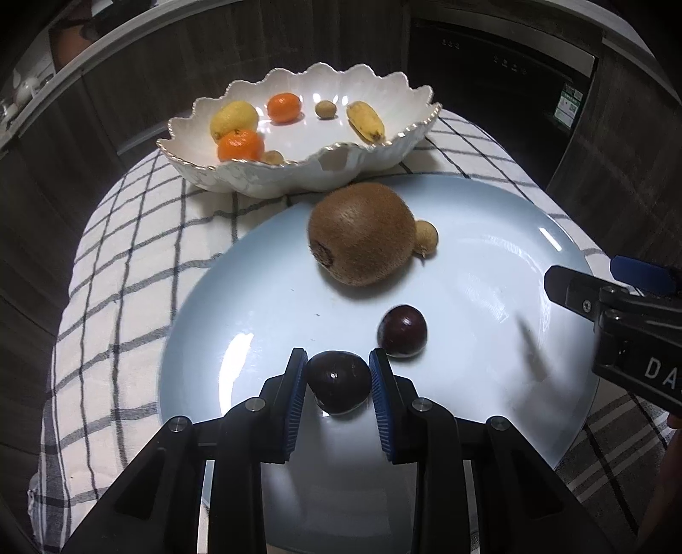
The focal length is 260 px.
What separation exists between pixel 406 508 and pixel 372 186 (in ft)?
0.57

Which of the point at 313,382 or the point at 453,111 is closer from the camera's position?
the point at 313,382

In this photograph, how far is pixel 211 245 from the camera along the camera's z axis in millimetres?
194

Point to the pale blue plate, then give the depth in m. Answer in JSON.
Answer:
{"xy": [239, 307], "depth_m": 0.153}

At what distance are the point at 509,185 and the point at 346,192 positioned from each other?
0.699 feet

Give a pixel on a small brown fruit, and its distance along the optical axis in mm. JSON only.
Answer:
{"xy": [425, 236], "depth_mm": 160}

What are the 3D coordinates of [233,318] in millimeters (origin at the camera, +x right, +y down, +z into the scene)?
(-63, 17, 149)

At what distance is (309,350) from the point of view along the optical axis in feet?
0.47

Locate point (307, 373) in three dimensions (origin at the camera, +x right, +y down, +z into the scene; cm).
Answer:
(-1.3, 3.5, 10.7)

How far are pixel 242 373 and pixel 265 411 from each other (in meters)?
0.07

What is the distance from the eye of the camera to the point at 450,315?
15.0 cm

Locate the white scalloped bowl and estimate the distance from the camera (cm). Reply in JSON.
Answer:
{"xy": [299, 179], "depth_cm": 16.3}

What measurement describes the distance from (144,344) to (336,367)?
147mm

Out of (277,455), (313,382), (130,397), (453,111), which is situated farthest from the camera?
(453,111)

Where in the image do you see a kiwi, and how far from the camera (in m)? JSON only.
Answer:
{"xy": [361, 232], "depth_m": 0.126}

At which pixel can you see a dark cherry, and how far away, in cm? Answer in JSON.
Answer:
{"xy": [339, 379], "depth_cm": 10.2}

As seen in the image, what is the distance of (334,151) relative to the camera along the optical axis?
140 millimetres

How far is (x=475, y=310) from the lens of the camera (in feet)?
0.50

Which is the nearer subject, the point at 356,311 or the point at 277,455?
the point at 277,455

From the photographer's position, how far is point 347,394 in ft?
0.33

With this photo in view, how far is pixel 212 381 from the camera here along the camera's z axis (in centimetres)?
12.9

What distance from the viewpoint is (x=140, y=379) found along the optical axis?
0.14 metres
